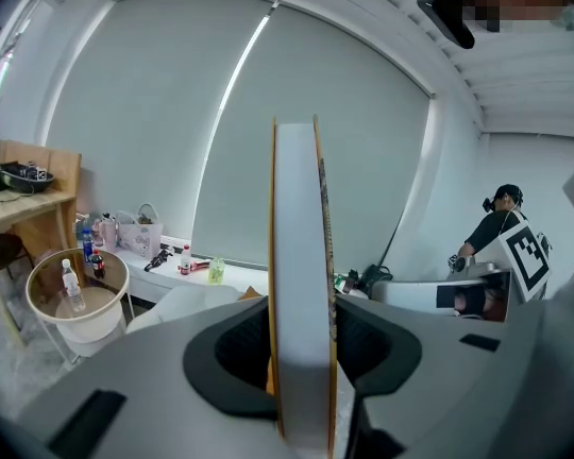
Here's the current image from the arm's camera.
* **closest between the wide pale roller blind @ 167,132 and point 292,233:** Point 292,233.
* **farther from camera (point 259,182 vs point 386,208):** Point 386,208.
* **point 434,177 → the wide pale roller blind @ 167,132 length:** 228.9 cm.
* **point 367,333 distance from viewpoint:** 6.1 cm.
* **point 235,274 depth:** 119.7 cm.
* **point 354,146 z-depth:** 111.3 cm.
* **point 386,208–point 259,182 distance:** 119.4 cm.
